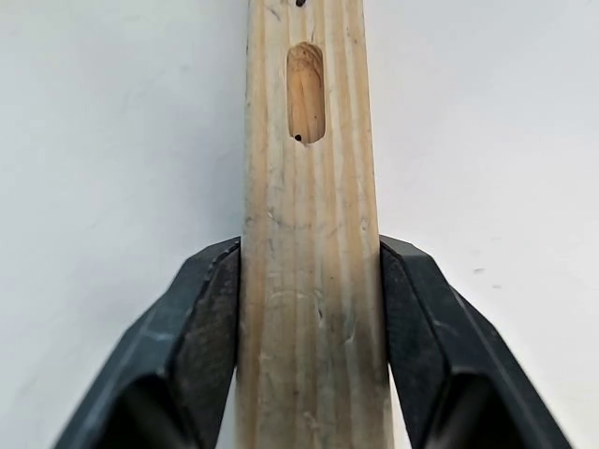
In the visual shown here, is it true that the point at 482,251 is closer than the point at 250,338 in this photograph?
No

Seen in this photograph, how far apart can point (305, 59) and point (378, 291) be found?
0.261ft

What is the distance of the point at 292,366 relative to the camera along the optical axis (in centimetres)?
7.4

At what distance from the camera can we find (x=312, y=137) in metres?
0.09

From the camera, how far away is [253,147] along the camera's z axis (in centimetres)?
8.5

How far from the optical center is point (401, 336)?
0.07 metres

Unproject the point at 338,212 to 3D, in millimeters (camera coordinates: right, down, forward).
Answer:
(10, -6, 83)

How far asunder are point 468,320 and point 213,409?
6.0cm

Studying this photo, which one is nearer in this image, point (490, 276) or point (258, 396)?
point (258, 396)

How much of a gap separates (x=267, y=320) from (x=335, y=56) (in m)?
0.09

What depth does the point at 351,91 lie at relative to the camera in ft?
0.30

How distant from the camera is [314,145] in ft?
0.29

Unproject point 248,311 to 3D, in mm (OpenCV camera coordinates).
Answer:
(-16, 21, 78)

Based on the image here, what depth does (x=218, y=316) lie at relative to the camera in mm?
68

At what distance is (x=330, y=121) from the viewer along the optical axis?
0.09 meters

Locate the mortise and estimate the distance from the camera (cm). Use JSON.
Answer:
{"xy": [307, 91], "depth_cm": 9.5}

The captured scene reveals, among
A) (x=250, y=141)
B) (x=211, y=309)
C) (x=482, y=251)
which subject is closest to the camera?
(x=211, y=309)

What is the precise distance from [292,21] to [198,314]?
0.314 feet
